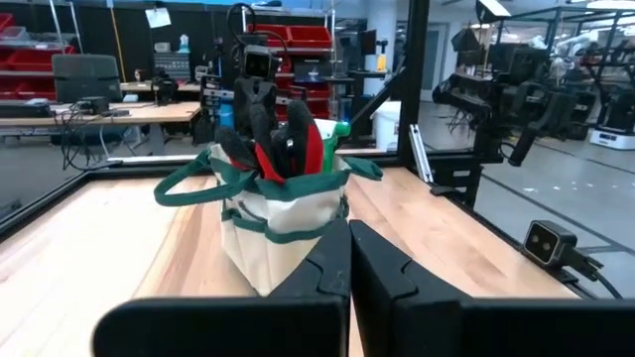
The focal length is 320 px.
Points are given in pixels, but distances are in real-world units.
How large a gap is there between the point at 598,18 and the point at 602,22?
0.292 ft

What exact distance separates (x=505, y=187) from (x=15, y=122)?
12.202 ft

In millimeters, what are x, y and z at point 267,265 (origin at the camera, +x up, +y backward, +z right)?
(-80, -305, -50)

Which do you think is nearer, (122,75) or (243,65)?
(243,65)

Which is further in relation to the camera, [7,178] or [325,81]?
[325,81]

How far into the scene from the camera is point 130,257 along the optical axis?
0.43 m

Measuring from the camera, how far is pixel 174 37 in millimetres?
4538

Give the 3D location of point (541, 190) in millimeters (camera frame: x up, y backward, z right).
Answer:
(-89, -3004, 2087)

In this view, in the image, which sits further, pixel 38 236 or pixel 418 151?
pixel 418 151

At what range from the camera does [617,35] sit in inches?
165.60

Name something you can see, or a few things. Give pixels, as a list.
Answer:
- looped handles (184, 180)

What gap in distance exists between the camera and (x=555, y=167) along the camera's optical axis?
3710 mm

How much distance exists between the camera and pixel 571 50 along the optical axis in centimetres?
462.4

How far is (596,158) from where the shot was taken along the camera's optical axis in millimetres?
4102

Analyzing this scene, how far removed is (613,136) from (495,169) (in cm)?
227.9

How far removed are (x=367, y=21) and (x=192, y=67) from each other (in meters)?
2.69

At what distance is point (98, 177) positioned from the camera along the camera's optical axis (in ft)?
2.29

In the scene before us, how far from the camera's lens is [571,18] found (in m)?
4.66
